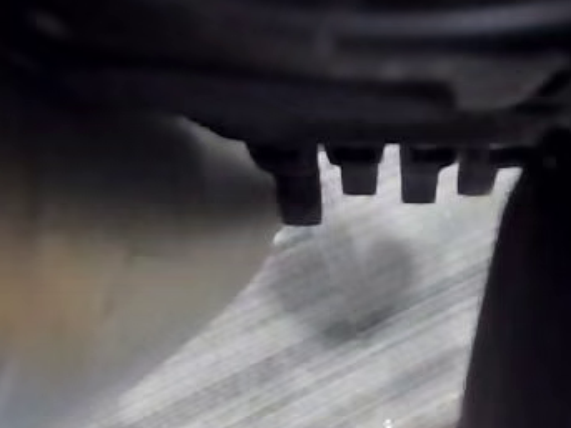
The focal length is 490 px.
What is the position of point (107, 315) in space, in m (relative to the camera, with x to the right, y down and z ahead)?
(-0.024, 0.014, 0.074)

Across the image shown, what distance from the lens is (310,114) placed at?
6.7 cm

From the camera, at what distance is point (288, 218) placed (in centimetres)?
12.9

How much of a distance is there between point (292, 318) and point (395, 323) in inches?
5.24

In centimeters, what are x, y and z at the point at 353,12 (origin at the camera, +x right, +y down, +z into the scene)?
(0.7, -1.9, 4.7)

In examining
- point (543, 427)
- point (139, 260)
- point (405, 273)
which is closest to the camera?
point (543, 427)

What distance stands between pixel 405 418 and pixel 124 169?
66.1 centimetres

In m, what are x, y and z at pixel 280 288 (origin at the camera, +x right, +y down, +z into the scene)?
(-0.004, 0.094, 0.631)

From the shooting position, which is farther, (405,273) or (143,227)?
(405,273)

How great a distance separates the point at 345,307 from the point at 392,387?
0.125 meters

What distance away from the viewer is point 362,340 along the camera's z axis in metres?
0.636

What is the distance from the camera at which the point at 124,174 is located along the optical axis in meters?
0.072

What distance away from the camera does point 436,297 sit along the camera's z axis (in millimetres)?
631

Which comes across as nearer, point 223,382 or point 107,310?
point 107,310

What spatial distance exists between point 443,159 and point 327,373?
1.834ft

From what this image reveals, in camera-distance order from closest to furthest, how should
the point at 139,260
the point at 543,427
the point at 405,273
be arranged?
the point at 543,427 < the point at 139,260 < the point at 405,273

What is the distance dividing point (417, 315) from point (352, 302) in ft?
0.290

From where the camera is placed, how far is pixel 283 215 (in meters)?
0.126

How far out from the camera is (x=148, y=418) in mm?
653

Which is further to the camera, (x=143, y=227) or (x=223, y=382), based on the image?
(x=223, y=382)

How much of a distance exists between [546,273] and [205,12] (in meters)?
0.046

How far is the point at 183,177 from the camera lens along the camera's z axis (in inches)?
3.26

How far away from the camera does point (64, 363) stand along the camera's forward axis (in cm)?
7.0
